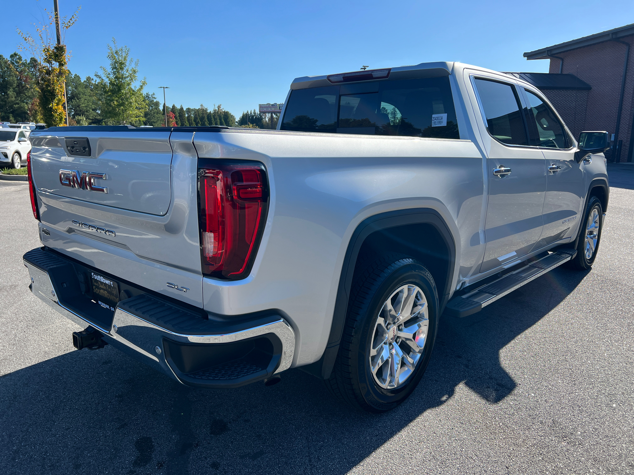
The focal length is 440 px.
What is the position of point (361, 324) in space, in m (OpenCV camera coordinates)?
(0.23, 0.45, 2.27)

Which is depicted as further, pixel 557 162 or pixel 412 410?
pixel 557 162

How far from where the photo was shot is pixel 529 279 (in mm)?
3584

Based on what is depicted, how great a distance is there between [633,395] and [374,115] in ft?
8.64

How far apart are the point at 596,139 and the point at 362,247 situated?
3169 millimetres

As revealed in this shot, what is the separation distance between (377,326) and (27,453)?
75.6 inches

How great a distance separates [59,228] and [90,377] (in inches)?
41.1

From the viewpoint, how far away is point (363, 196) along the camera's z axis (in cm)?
213

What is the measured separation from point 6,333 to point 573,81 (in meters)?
30.6

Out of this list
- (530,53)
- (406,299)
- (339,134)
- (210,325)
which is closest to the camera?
(210,325)

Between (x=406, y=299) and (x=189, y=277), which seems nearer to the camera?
(x=189, y=277)

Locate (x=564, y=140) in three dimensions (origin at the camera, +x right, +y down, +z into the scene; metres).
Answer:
(2.41, -0.95, 4.31)

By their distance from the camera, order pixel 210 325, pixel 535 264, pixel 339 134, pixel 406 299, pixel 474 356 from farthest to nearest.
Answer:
1. pixel 535 264
2. pixel 474 356
3. pixel 406 299
4. pixel 339 134
5. pixel 210 325

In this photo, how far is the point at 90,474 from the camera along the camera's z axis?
6.94ft

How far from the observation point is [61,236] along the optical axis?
105 inches

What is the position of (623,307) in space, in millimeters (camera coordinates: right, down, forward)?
(2973, 683, 4301)

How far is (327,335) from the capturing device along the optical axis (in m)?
2.14

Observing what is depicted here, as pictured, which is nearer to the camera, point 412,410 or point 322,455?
point 322,455

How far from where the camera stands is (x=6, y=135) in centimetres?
1644

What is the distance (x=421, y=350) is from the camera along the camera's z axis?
9.08 ft

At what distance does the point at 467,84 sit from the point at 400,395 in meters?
2.19

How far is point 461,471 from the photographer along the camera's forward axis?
86.0 inches

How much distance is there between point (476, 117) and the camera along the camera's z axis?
315 centimetres
